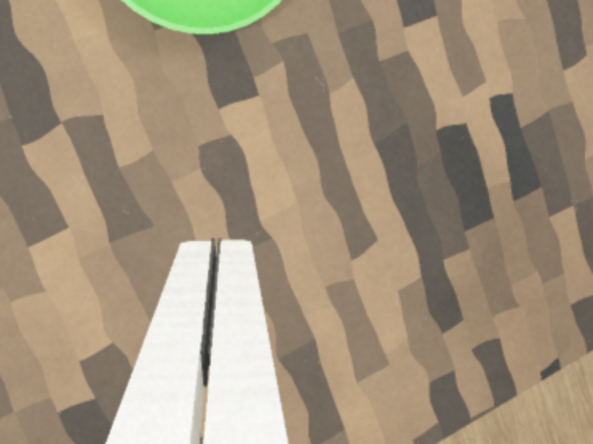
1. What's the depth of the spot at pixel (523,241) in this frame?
49.4 centimetres
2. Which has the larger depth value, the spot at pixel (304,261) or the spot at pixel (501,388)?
The spot at pixel (501,388)
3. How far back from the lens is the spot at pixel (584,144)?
49.4 centimetres
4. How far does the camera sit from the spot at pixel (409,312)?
47.3 centimetres
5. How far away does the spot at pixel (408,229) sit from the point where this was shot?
45.8 centimetres
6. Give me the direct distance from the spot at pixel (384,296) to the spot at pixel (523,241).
11.5 centimetres
